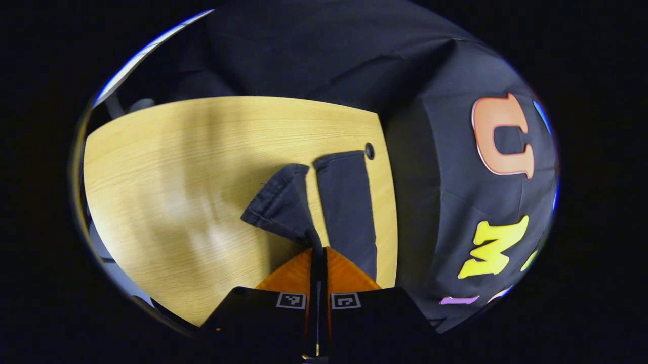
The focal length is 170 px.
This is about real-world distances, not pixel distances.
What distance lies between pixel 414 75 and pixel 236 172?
1.939 feet

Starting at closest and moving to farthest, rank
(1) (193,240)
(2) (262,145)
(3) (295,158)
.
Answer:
(1) (193,240), (2) (262,145), (3) (295,158)

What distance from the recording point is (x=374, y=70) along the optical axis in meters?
0.424

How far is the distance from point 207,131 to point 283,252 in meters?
0.227

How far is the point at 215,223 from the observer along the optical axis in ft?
0.538

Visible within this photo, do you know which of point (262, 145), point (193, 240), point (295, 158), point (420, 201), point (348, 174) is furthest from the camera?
point (420, 201)

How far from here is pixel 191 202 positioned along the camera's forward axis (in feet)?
0.472

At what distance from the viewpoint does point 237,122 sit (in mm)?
191

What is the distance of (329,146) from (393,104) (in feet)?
1.125

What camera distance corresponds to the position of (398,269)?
0.620 metres

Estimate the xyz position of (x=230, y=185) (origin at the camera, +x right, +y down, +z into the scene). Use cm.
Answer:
(-11.9, 0.0, 18.3)

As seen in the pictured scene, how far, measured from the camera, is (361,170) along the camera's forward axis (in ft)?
1.329

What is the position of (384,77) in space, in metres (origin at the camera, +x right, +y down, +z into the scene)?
(0.217, -0.434, 0.420)

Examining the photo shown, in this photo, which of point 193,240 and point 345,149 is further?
point 345,149

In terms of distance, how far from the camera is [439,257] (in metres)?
0.466

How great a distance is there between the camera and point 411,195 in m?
0.528

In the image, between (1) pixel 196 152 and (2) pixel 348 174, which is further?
(2) pixel 348 174

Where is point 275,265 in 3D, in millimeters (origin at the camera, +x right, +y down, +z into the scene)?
(-74, 141, 214)

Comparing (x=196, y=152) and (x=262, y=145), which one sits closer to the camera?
(x=196, y=152)

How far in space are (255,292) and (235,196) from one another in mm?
159

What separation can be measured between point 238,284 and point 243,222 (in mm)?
109

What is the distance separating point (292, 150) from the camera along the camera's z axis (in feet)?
0.851

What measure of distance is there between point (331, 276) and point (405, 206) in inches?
22.39
